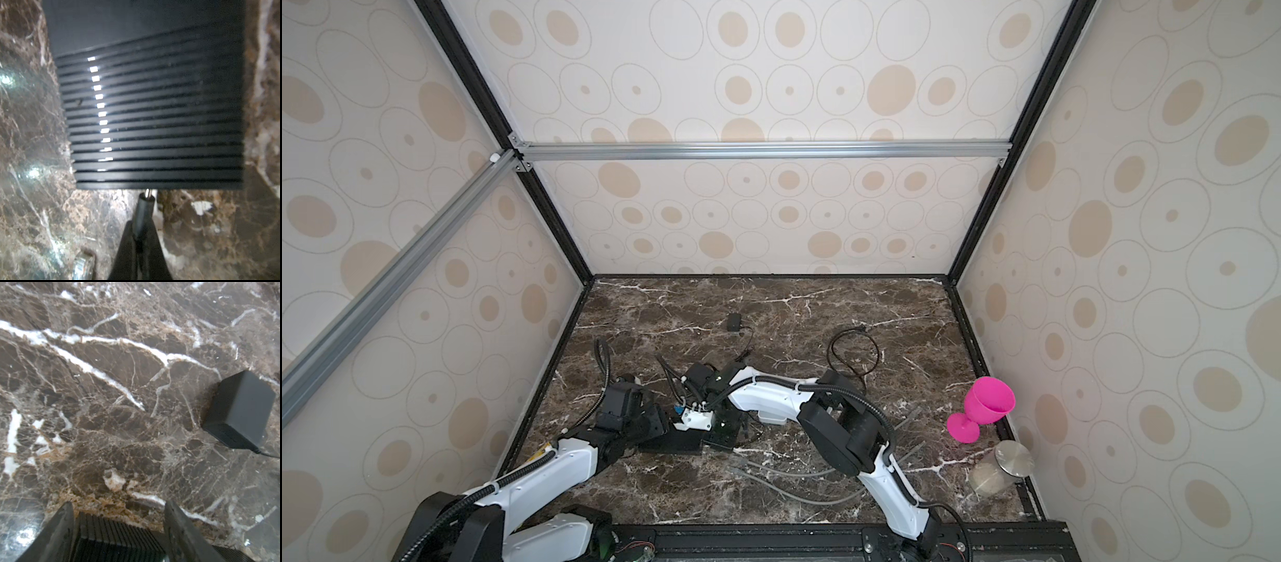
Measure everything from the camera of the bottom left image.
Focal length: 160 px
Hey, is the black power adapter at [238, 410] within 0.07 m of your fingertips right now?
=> No
